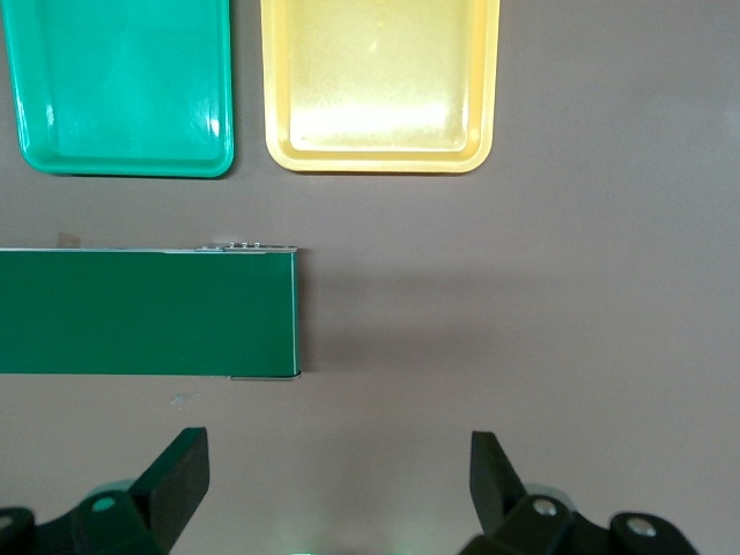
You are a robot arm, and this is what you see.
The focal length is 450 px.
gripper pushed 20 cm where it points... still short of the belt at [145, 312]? Yes
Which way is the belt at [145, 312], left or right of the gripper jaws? Left
